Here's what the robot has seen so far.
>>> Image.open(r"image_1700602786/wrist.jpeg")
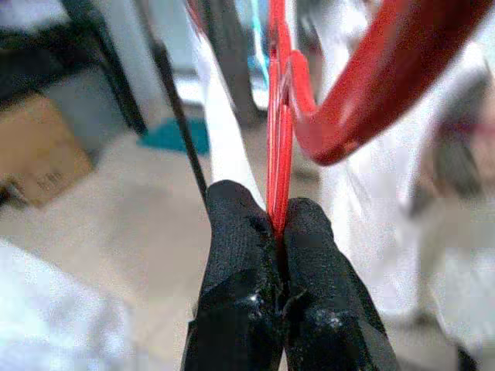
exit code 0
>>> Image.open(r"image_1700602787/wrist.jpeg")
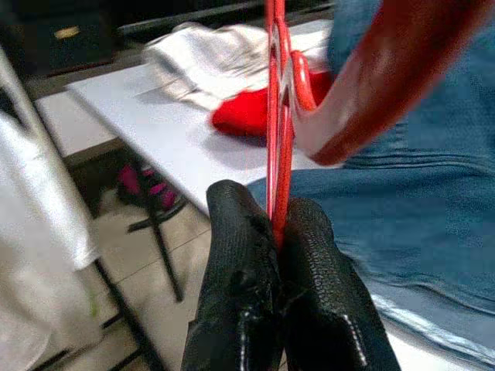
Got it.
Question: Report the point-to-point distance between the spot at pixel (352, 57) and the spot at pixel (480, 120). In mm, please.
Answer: 253

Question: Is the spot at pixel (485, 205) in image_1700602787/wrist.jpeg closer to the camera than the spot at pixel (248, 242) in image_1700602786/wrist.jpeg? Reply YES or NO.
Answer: NO

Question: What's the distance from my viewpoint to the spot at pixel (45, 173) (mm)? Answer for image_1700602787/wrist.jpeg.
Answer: 421

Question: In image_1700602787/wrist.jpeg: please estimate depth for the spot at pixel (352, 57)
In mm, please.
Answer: 66

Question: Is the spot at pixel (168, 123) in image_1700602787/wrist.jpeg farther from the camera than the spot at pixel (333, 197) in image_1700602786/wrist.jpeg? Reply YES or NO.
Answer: NO

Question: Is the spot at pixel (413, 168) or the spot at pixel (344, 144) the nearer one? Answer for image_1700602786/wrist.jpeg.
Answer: spot at pixel (344, 144)

